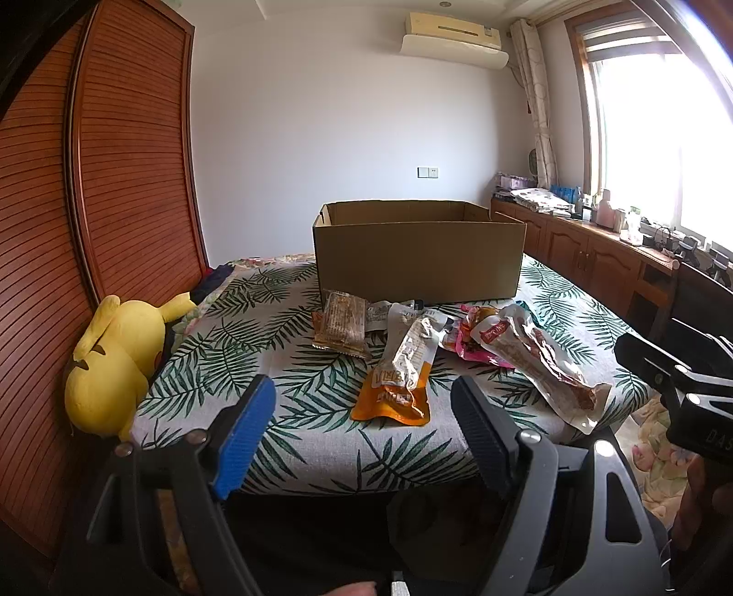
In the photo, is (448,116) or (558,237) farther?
(448,116)

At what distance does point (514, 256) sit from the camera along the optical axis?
0.371 metres

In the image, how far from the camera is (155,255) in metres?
0.828

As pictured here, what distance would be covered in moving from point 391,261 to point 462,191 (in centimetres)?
212.7

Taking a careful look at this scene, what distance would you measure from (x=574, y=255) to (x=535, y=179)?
1.104 m

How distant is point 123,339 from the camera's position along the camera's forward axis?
45.8 cm

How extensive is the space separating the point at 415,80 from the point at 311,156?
1.054 m

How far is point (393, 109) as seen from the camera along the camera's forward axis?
178.5 cm

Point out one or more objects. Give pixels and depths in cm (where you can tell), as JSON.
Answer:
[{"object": "orange-and-white pouch", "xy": [403, 376], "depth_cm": 24.5}, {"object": "wooden slatted wardrobe", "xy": [92, 183]}, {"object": "open cardboard box", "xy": [419, 256], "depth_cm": 36.1}, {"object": "low wooden cabinet", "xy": [587, 248], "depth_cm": 116.2}, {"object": "brown cracker pack", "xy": [343, 322], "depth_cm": 30.7}, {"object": "pink pack", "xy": [467, 339], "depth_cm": 29.2}]

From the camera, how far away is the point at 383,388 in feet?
0.786

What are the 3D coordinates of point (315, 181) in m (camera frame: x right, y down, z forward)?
(-0.378, -0.952, 2.011)

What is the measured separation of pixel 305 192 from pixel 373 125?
753mm

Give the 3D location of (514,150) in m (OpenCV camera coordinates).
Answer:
(1.322, -1.354, 1.951)

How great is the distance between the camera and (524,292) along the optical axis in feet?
1.410

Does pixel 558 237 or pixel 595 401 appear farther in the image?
pixel 558 237

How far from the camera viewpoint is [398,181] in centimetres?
206.5

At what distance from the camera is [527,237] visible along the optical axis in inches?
68.70
